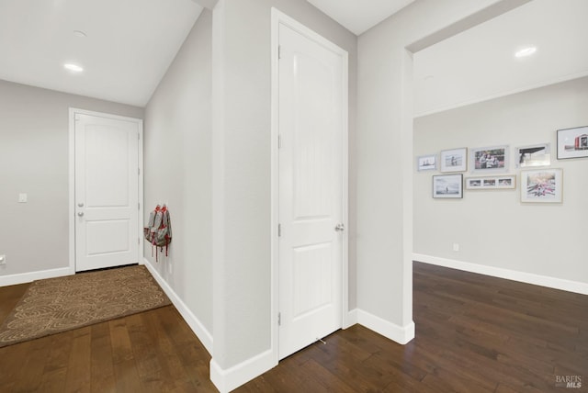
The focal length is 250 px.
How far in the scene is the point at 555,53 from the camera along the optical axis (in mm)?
2699

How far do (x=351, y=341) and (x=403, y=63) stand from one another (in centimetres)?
233

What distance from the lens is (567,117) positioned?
3238mm

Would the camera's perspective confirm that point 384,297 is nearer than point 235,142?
No

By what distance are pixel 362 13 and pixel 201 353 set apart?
119 inches

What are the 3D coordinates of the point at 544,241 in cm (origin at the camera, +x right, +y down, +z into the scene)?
(334, 59, 340)

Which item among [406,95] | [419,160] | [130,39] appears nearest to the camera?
[406,95]

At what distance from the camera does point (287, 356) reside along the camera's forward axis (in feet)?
6.20

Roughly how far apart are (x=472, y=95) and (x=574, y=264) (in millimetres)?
2580

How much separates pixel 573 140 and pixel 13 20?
609 centimetres

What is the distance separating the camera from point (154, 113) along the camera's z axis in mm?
3629

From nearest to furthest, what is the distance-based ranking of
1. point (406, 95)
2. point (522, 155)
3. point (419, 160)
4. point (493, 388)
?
point (493, 388)
point (406, 95)
point (522, 155)
point (419, 160)

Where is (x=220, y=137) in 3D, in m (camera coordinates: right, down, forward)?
(-0.46, -0.37, 1.60)

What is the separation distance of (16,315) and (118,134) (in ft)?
9.10

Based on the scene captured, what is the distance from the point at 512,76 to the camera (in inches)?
126

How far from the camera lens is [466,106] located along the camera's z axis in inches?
160

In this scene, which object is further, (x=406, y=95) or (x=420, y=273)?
(x=420, y=273)

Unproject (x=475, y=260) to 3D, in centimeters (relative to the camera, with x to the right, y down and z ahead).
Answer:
(283, 100, 398)

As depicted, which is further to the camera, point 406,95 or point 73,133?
point 73,133

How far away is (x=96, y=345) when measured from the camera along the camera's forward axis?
2062 mm

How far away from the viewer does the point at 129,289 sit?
3203mm

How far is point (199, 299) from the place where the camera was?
85.7 inches

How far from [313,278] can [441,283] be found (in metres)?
2.38
